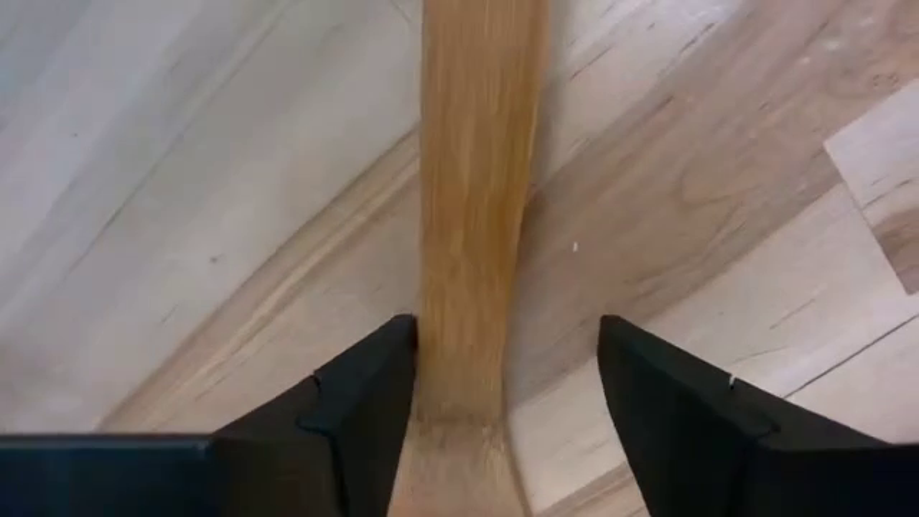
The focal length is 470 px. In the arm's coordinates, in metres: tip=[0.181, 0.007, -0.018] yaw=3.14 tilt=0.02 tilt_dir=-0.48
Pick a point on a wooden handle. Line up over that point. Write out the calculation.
Wooden handle: pixel (483, 33)
Where the gripper would land: (505, 343)
Offset right in the image ≈ -0.006 m
Offset up in the image ≈ 0.065 m
Image right, in the arm's axes = (cos(yaw), sin(yaw)) = (cos(3.14), sin(3.14)) = (-1.000, 0.002)
Image up, in the arm's axes = (-sin(yaw), cos(yaw)) = (-0.002, -1.000)
Move = offset right * image right + offset up * image up = -0.006 * (-1.000, 0.002) + 0.065 * (-0.002, -1.000) = (0.006, -0.065) m
New position = tip + move = (0.181, 0.007) + (0.006, -0.065) = (0.187, -0.058) m
Length of the move = sqrt(0.006^2 + (-0.065)^2) = 0.065 m
Lined up before moving (within 0.02 m)? 0.065 >= 0.02, so no
